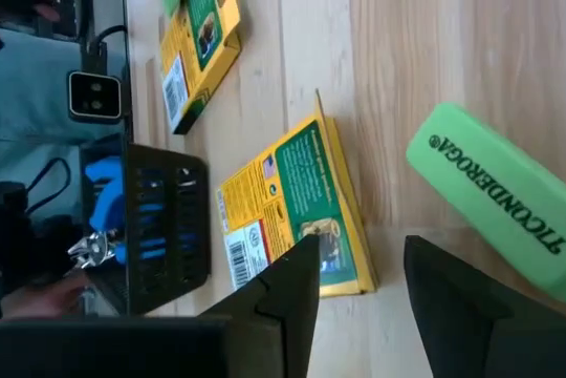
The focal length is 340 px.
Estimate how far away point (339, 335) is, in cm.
14.0
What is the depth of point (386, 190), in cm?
12.1
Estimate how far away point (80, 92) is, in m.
0.332
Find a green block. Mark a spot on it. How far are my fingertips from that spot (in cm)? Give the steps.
Where the fingertips would meet: pixel (363, 247), depth: about 10.9 cm
Green block: pixel (557, 237), depth: about 7.4 cm
Forward = object depth - fingertip depth = 7.4 - 10.9 = -3.5 cm
Right of the fingertips: about 3.9 cm
Down from the fingertips: about -0.8 cm
Total distance = sqrt(forward^2 + right^2 + down^2) = sqrt((-3.5)^2 + 3.9^2 + (-0.8)^2) = 5.3 cm
